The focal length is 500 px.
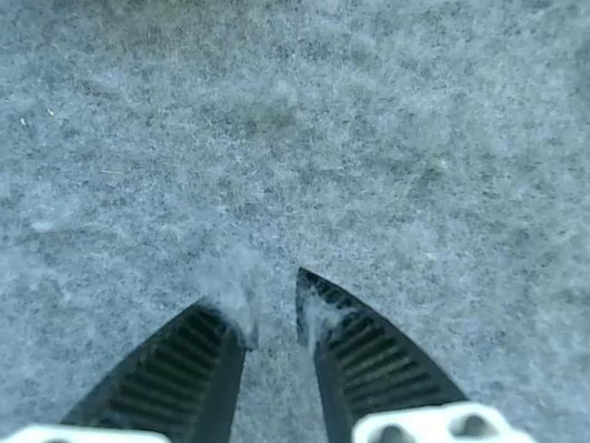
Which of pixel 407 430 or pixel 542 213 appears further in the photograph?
pixel 542 213

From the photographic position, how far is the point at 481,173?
133 mm

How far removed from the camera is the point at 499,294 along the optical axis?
130 millimetres

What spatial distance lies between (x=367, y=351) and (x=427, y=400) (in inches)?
0.64

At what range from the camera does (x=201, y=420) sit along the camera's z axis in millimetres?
83

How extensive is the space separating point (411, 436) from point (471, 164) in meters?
0.082

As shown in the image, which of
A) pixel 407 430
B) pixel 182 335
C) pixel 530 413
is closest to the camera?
pixel 407 430

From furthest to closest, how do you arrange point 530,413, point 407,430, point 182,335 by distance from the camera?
point 530,413 → point 182,335 → point 407,430

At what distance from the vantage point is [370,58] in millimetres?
137

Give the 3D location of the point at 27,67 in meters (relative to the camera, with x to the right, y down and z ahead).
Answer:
(-0.078, -0.045, 0.145)

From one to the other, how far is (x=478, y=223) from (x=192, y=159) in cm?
7.9

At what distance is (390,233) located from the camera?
134mm

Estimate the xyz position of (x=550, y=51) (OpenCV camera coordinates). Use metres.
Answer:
(0.067, -0.045, 0.133)

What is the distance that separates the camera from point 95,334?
138 mm

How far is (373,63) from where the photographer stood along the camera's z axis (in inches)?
5.39

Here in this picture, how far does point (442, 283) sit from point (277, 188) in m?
0.050

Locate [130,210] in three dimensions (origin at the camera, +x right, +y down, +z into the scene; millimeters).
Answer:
(-46, -3, 140)

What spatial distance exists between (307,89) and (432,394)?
0.086 metres

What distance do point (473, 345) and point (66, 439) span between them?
0.098 metres

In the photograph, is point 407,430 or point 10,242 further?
point 10,242

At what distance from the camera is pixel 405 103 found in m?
0.136

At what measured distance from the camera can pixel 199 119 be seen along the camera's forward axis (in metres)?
0.140

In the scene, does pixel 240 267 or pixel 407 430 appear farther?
pixel 240 267
